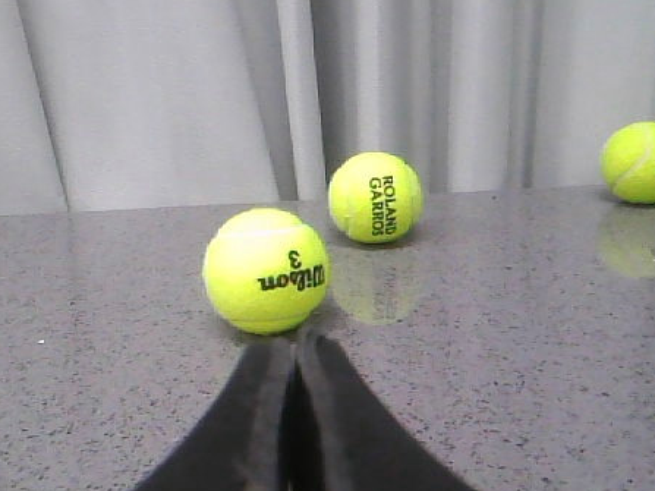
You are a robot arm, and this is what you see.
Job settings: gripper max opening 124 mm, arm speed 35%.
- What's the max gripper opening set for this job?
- 124 mm
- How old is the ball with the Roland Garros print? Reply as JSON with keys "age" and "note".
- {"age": null, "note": "can't tell the age from a photo"}
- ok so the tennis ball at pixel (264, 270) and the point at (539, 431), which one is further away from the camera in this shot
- the tennis ball at pixel (264, 270)
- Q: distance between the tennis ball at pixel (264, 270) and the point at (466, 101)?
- approx. 351 millimeters
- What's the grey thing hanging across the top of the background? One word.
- Curtain
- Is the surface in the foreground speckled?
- Yes, it has a speckled look.
